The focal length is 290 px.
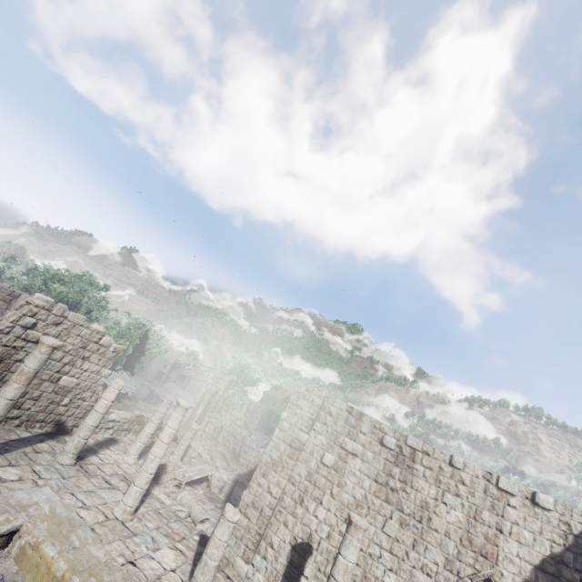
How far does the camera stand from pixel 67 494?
9.51 m

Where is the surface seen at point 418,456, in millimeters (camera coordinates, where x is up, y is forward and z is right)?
(-6106, 10766, 4727)

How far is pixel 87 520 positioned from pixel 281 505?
634 centimetres

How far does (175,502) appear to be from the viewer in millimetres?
12688

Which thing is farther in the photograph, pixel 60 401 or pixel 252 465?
pixel 252 465

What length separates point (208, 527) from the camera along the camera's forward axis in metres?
12.0

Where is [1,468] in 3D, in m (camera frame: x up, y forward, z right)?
(-5.53, 9.05, -9.00)

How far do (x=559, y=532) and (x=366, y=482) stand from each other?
5747 mm

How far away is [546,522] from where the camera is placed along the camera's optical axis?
910cm

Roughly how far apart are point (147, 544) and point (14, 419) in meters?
7.47

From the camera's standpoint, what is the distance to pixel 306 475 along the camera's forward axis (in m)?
11.3

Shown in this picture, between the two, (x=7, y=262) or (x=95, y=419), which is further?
(x=7, y=262)

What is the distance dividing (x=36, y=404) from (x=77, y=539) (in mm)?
7119

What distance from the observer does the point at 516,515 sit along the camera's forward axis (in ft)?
30.7

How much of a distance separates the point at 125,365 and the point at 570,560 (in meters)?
35.0

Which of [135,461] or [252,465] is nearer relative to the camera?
[135,461]

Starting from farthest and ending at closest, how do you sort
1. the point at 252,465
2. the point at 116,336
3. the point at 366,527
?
the point at 116,336 > the point at 252,465 > the point at 366,527

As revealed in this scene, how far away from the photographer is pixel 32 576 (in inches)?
260

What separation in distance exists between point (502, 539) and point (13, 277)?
50.3 metres

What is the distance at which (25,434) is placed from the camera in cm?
1158

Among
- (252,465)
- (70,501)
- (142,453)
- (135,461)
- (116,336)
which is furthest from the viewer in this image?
(116,336)

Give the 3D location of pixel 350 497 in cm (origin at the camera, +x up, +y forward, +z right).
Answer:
(-756, 1064, 218)

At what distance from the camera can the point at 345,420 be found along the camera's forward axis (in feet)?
39.0
